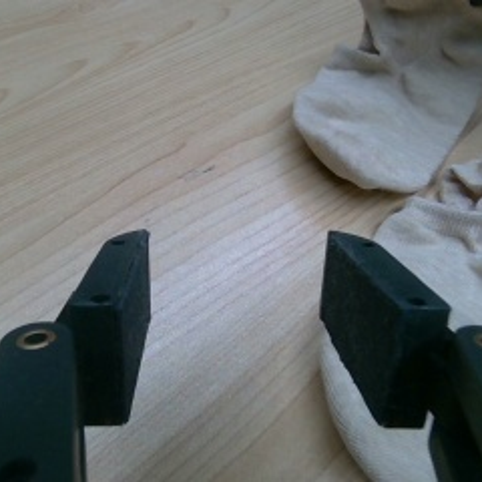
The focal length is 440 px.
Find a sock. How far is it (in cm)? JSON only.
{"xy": [384, 105], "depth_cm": 22.2}
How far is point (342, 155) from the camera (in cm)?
19.7
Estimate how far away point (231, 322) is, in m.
0.158
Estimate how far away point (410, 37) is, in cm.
22.4
